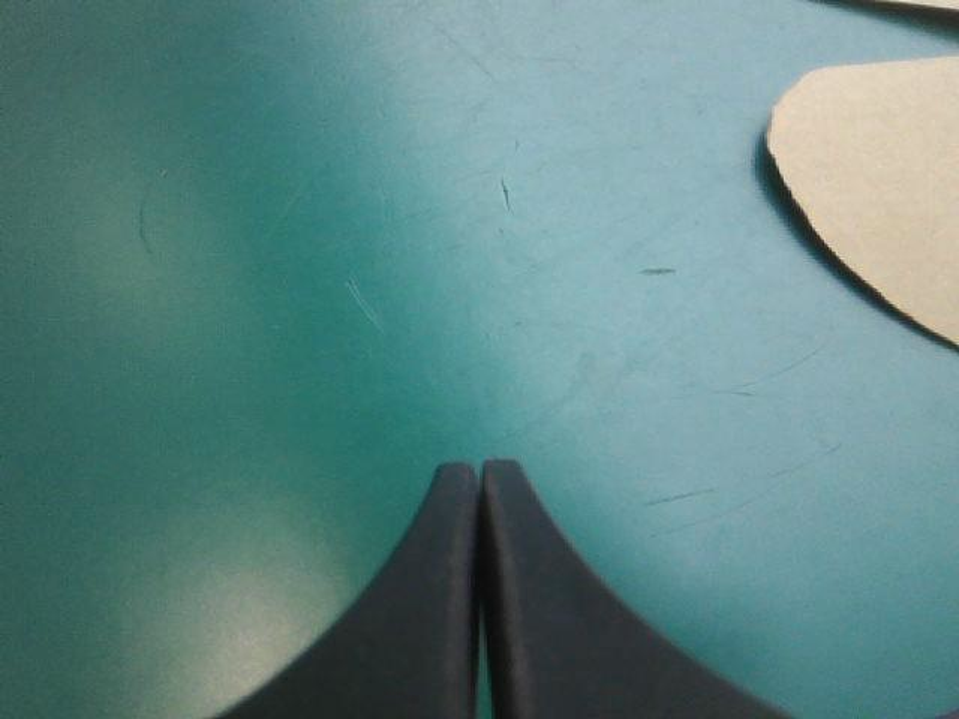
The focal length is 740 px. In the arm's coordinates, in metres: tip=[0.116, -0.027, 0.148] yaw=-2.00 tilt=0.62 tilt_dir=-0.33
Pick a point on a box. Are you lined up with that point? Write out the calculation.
Box: at (886, 179)
Spot straight below the gripper: (500, 514)
Offset right in the picture ≈ 0.106 m
Offset up in the picture ≈ 0.086 m
Picture right, in the arm's axes = (cos(yaw), sin(yaw)) = (cos(-2.00), sin(-2.00)) = (-0.416, -0.909)
Picture up, in the arm's axes = (-sin(yaw), cos(yaw)) = (0.909, -0.416)
Move = offset right × picture right + offset up × picture up = 0.106 × (-0.416, -0.909) + 0.086 × (0.909, -0.416) = (0.034, -0.132) m
New position = tip + move = (0.116, -0.027) + (0.034, -0.132) = (0.150, -0.159) m
Distance to move = √(0.034² + (-0.132)²) = 0.136 m
Lined up (within 0.02 m)? 0.136 ≥ 0.02, so no
